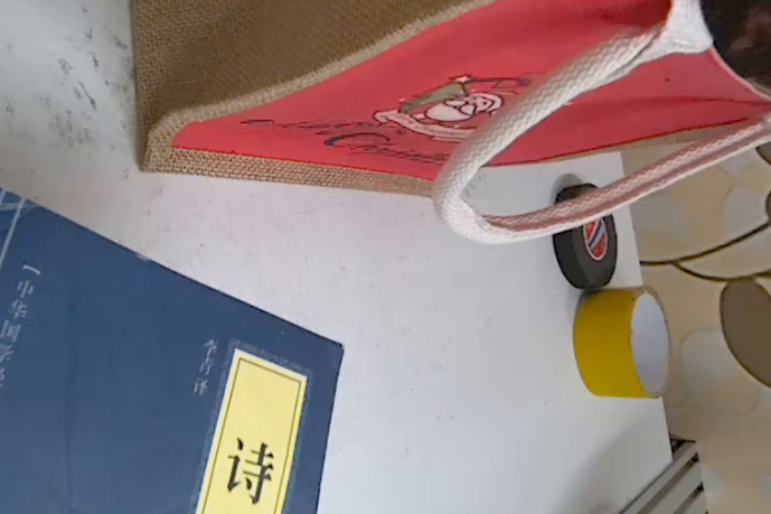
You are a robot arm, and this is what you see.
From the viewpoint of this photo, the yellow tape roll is twenty-four inches away.
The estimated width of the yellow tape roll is three inches.
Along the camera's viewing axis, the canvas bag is eleven inches out.
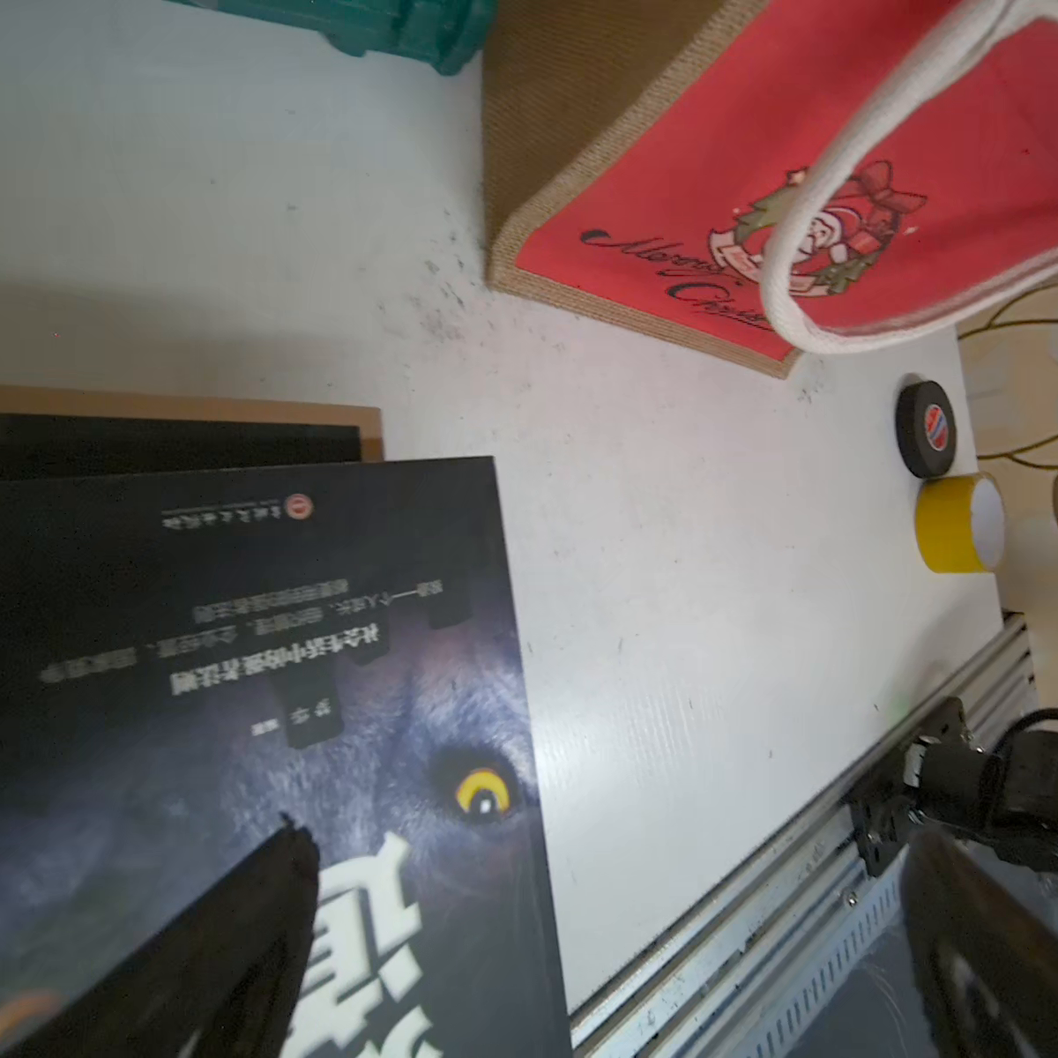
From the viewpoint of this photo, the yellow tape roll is twenty-one inches away.
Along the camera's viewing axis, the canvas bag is eight inches out.
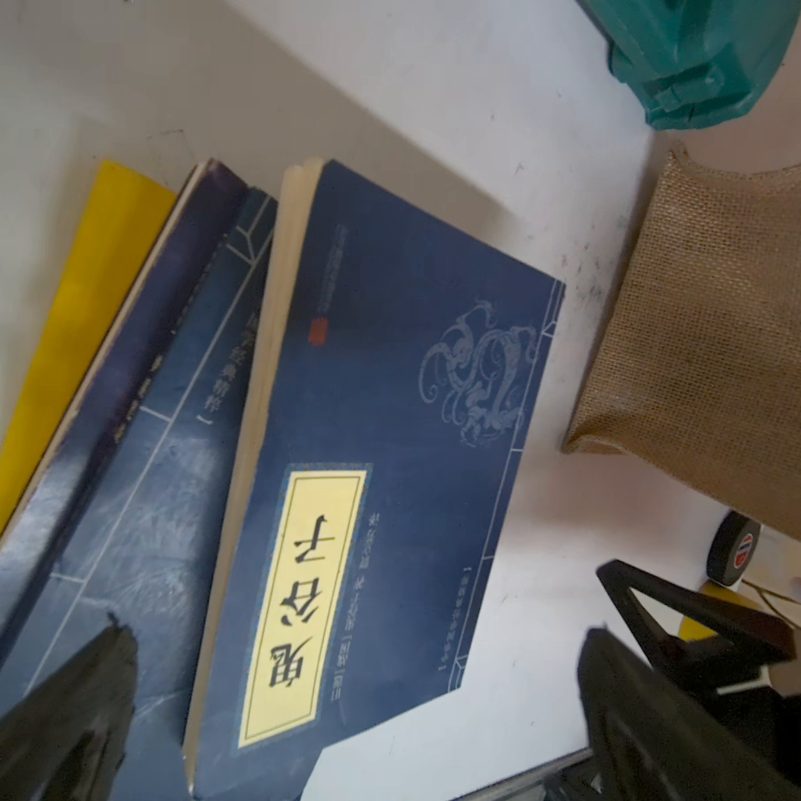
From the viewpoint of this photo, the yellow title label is six inches away.
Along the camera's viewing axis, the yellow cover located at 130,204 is five inches out.
